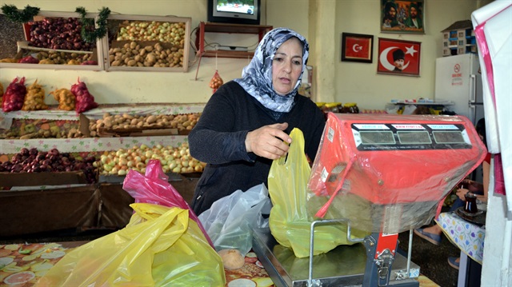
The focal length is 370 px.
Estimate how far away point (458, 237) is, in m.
2.023
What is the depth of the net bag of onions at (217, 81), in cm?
470.7
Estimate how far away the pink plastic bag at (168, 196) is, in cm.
120.1
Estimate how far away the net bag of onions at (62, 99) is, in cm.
433.2
